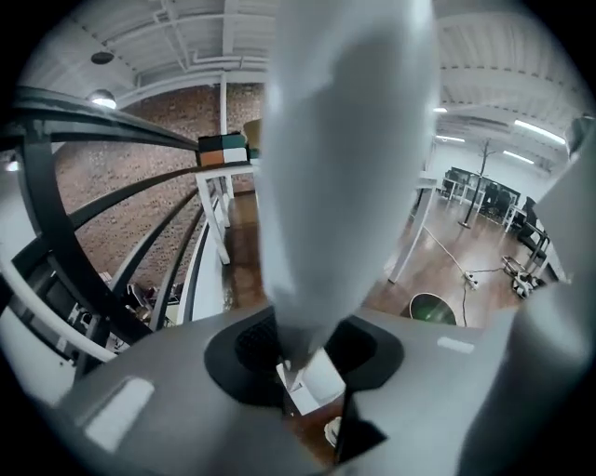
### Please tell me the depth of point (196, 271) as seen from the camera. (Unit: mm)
The camera is 690 mm from point (196, 271).

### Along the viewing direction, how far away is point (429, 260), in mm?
I'd say 1120 mm.

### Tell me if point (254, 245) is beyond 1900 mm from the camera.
No

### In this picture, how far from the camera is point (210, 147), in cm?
That's 67 cm.

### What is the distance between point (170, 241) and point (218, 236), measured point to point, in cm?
248 cm or so.

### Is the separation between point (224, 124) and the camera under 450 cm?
Yes

